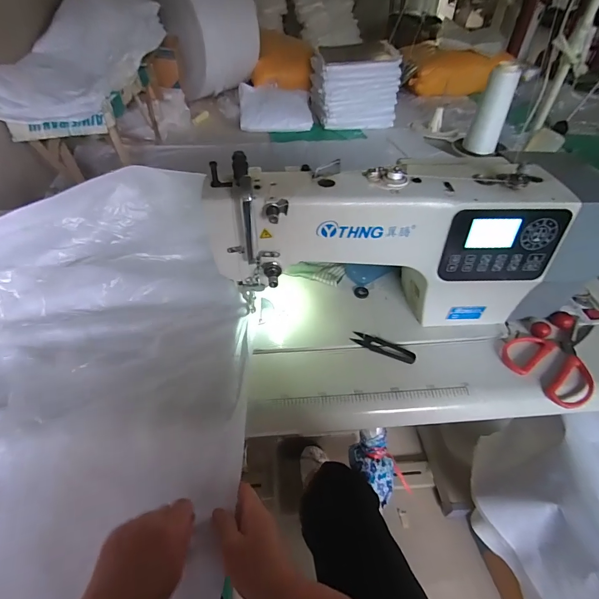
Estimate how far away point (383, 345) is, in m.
0.551
